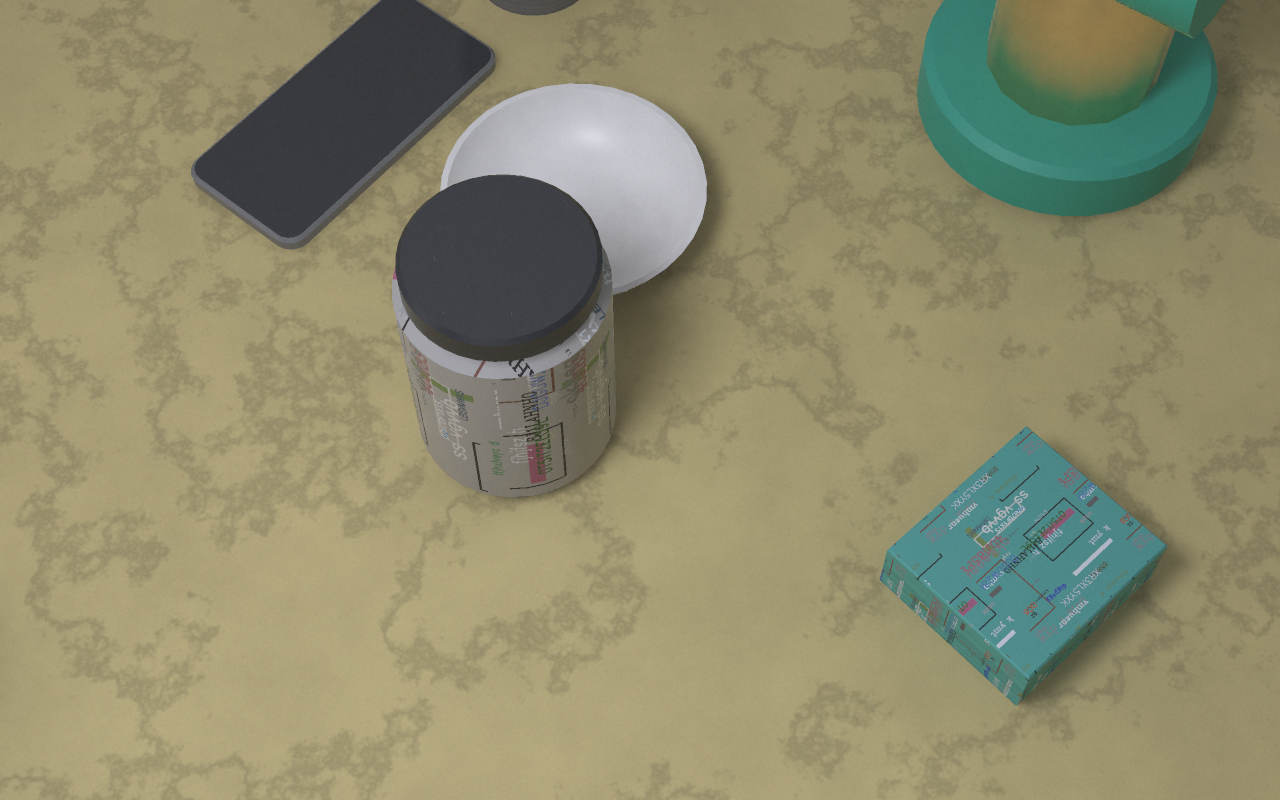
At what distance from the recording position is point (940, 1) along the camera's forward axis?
37.26 inches

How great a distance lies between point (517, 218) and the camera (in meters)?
0.729

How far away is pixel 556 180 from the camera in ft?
2.910

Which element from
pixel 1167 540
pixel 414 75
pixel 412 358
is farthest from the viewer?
pixel 414 75

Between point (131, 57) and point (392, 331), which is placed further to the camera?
point (131, 57)

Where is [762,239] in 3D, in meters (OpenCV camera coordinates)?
(0.057, -0.074, 0.875)

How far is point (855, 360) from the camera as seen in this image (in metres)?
0.842

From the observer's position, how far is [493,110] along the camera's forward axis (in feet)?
2.885

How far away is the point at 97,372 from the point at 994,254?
0.408 m

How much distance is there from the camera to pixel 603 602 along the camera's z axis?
784mm

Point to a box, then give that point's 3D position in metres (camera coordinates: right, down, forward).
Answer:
(1021,564), at (0.153, 0.066, 0.759)

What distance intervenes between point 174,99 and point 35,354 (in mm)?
151

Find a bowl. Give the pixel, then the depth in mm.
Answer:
[598, 167], 891 mm

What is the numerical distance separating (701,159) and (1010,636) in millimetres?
264

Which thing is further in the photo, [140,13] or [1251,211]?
[140,13]

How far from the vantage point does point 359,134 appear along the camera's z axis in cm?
89.6

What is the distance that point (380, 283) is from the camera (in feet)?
2.832

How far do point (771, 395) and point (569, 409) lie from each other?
117mm

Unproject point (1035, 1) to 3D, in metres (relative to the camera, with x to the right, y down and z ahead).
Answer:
(0.170, -0.171, 0.814)
